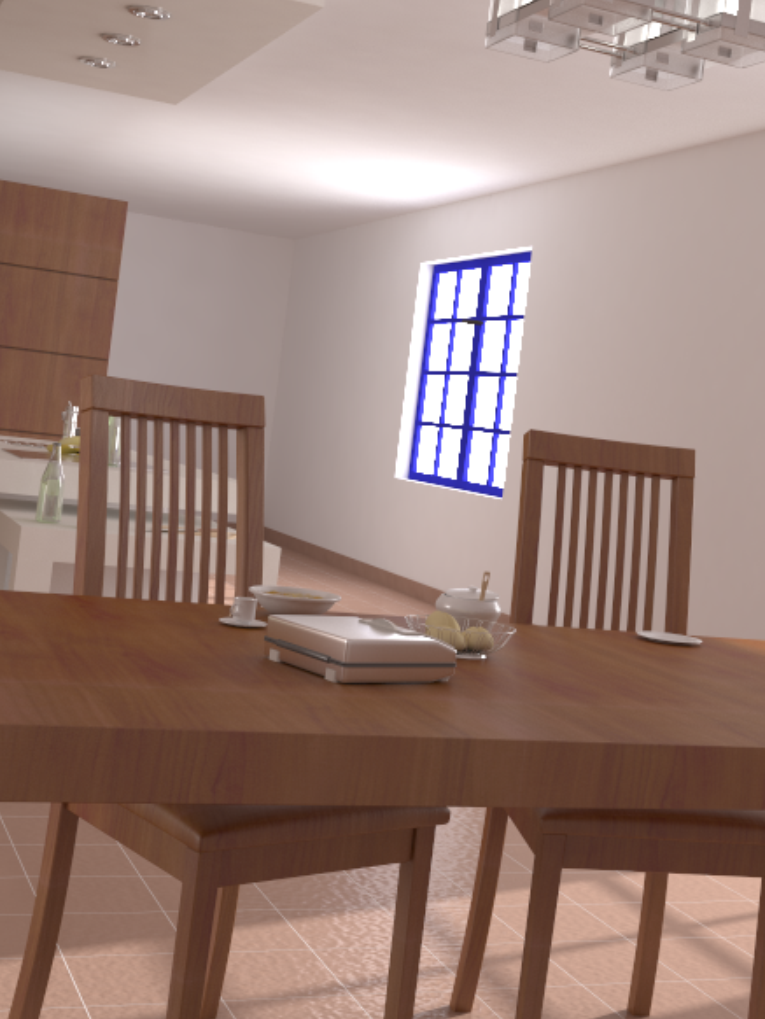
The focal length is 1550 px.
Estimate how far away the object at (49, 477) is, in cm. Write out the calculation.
Edge pixels: (57, 441), (46, 522)
Real size ≈ 23.6 cm
Size in pixels = √((57 - 46)² + (522 - 441)²) = 82 px
Depth = focal length · real size / size in pixels = 1550 · 23.6 / 82 = 446.1 cm
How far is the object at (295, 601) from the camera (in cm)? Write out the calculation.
Edge pixels: (255, 599), (340, 599)
Real size ≈ 12.4 cm
Size in pixels = 340 - 255 = 85 px
Depth = focal length · real size / size in pixels = 1550 · 12.4 / 85 = 226.1 cm
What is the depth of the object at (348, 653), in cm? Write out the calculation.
Edge pixels: (268, 647), (456, 652)
Real size ≈ 22.7 cm
Size in pixels = √((456 - 268)² + (652 - 647)²) = 188 px
Depth = focal length · real size / size in pixels = 1550 · 22.7 / 188 = 187.2 cm
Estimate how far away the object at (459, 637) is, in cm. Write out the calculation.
Edge pixels: (404, 624), (506, 643)
Real size ≈ 14.2 cm
Size in pixels = √((506 - 404)² + (643 - 624)²) = 104 px
Depth = focal length · real size / size in pixels = 1550 · 14.2 / 104 = 211.6 cm
